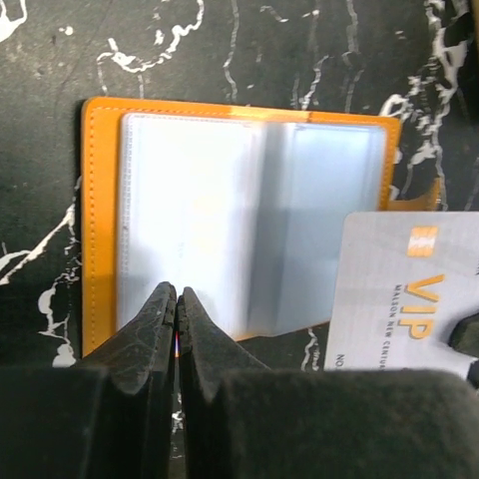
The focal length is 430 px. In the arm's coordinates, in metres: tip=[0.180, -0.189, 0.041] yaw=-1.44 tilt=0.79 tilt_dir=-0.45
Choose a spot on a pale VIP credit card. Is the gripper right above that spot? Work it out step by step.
Pale VIP credit card: pixel (420, 256)
Spot straight below the gripper: (152, 280)
Gap right in the image ≈ 0.072 m
Gap up in the image ≈ 0.015 m
Image right, in the arm's axes = (cos(yaw), sin(yaw)) = (cos(-1.44), sin(-1.44)) = (0.130, -0.991)
Image up, in the arm's axes = (-sin(yaw), cos(yaw)) = (0.991, 0.130)
Move = gap right × image right + gap up × image up = 0.072 × (0.130, -0.991) + 0.015 × (0.991, 0.130) = (0.024, -0.069) m
Target = tip + move = (0.180, -0.189) + (0.024, -0.069) = (0.204, -0.258) m
Distance to move = √(0.024² + (-0.069)²) = 0.073 m
Lined up (within 0.02 m)? 0.073 ≥ 0.02, so no
